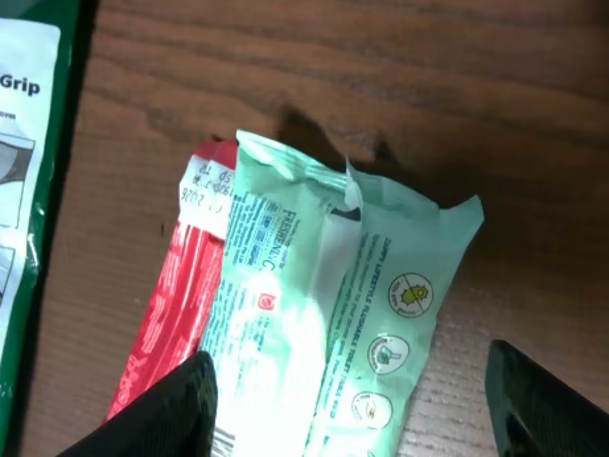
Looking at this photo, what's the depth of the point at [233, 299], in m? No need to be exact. 0.14 m
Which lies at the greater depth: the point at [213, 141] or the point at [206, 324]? the point at [213, 141]
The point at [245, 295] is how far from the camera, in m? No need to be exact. 0.13 m
